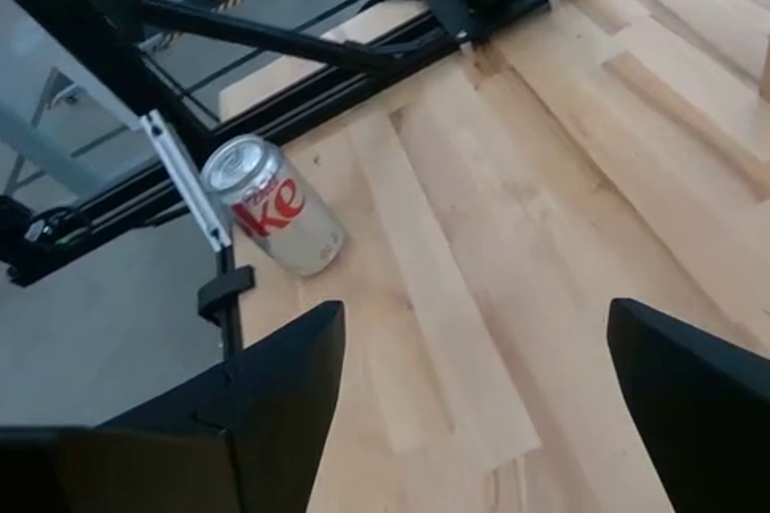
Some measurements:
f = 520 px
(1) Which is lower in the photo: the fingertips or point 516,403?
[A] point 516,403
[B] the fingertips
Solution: A
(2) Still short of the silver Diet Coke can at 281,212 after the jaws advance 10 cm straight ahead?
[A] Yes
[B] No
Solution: A
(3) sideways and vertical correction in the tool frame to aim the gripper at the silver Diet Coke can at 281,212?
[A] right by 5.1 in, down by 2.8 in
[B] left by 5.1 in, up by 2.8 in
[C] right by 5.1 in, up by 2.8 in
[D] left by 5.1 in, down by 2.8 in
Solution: D
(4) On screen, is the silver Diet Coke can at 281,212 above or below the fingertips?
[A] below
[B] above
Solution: B
